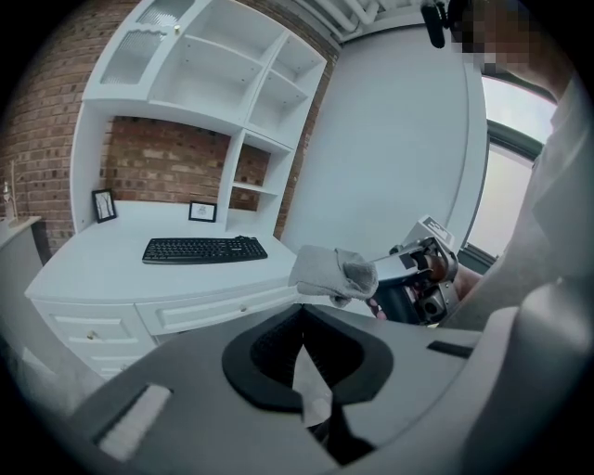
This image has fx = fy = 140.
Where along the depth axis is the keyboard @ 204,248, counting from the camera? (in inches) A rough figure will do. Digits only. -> 18
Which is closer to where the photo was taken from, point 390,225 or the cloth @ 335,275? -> cloth @ 335,275
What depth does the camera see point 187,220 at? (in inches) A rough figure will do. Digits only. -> 26
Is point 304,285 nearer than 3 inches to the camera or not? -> No.
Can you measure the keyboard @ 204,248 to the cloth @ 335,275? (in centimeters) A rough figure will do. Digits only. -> 50
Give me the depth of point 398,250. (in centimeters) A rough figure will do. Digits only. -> 21
